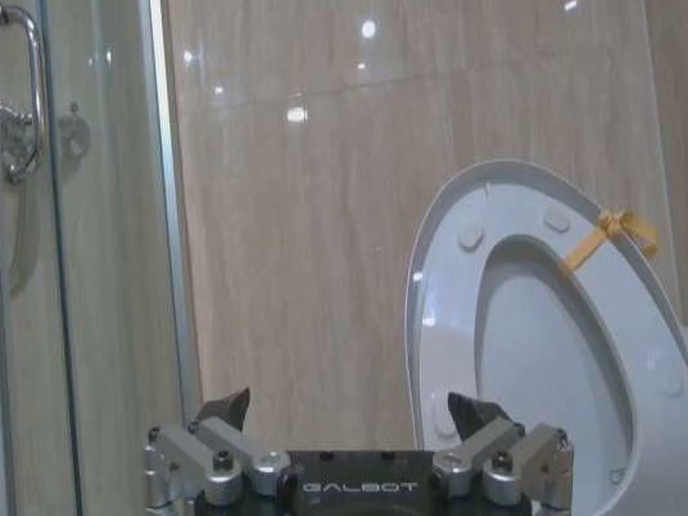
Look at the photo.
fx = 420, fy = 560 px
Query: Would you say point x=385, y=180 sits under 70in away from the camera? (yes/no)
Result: Yes.
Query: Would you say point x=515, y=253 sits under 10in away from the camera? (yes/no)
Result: No.
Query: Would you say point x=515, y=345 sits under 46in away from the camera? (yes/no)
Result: Yes.
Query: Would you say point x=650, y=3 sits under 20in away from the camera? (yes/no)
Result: No.
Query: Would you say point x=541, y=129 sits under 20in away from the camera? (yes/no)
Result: No.
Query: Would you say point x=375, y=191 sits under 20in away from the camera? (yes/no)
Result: No.
